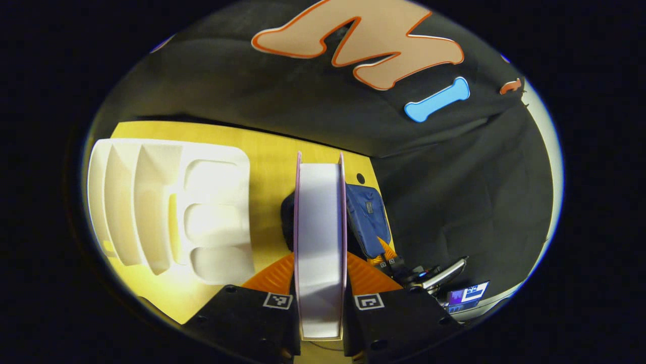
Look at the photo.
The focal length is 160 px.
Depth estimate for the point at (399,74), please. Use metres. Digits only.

0.243

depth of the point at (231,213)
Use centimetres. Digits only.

19.8

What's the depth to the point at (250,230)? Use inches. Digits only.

14.5

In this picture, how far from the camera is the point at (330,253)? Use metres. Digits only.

0.104

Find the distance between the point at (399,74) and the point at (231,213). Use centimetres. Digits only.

43.8

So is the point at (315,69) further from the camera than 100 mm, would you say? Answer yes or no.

Yes

